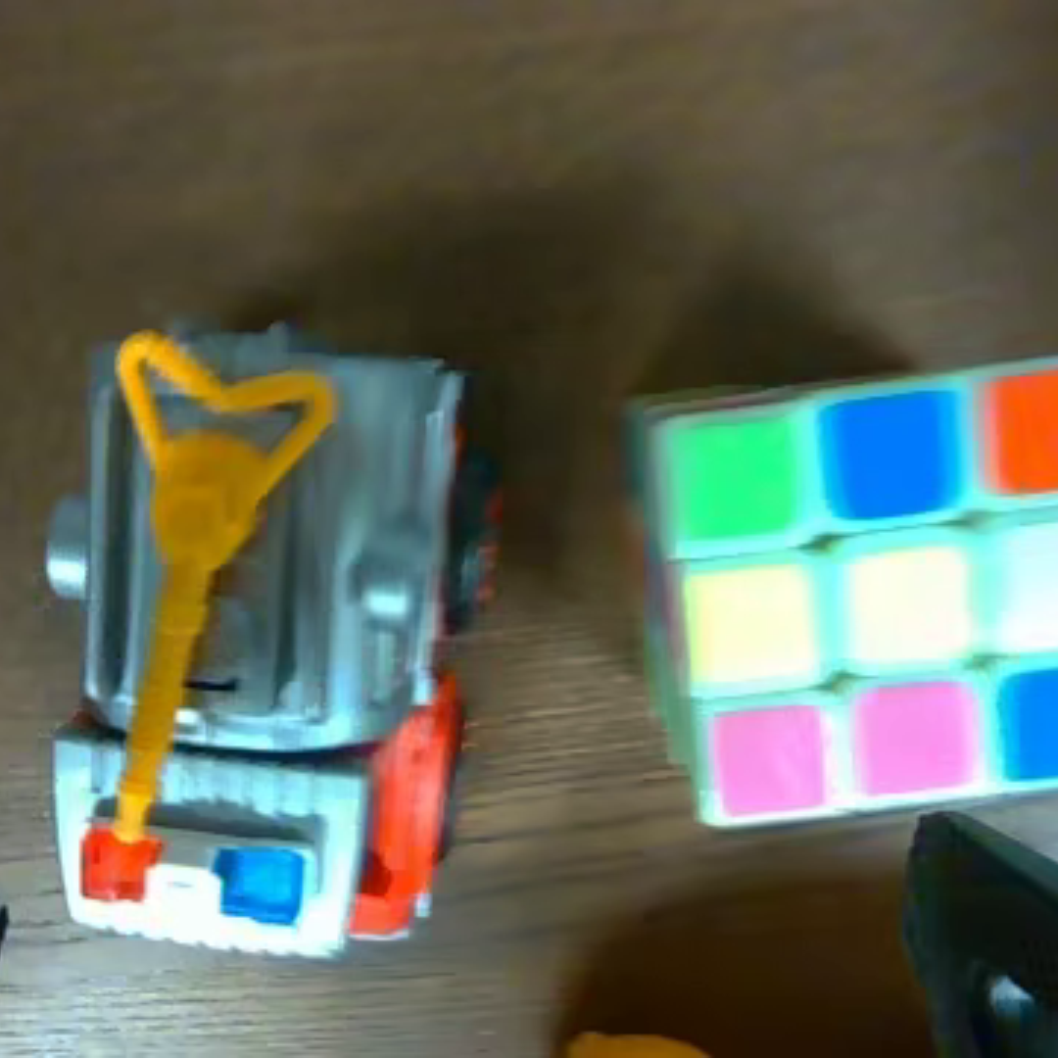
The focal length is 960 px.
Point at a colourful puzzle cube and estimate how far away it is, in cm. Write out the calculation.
Location: (889, 518)
Edges: (873, 384), (917, 802)
Span in the image = √((917 - 873)² + (802 - 384)²) = 420 px
True span ≈ 5.5 cm
Depth = focal length · true span / span in the image = 960 · 5.5 / 420 = 12.6 cm
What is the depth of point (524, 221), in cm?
17.2
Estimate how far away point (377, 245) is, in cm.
17.5
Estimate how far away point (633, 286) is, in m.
0.173
